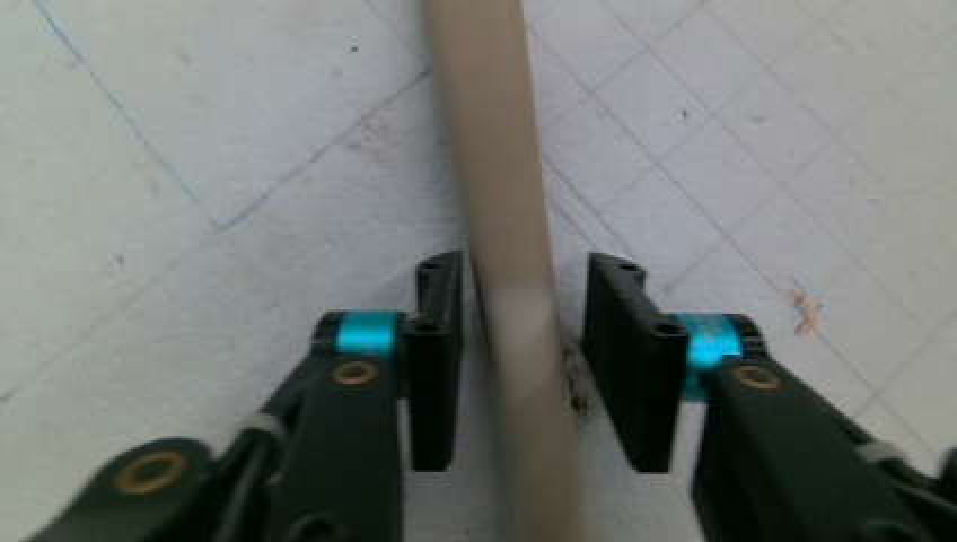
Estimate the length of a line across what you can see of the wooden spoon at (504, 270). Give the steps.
True size ≈ 1.5 cm
Edge pixels: (474, 274), (552, 265)
Size in the image = √((552 − 474)² + (274 − 265)²) = 79 px
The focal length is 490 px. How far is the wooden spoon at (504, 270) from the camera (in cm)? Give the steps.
Distance from the camera = focal length × true size ÷ size in the image = 490 × 1.5 ÷ 79 = 9.3 cm
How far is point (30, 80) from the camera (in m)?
0.118
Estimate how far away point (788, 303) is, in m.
0.113
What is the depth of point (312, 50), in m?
0.122
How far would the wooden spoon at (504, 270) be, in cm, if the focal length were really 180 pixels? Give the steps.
Distance from the camera = focal length × true size ÷ size in the image = 180 × 1.5 ÷ 79 = 3.4 cm
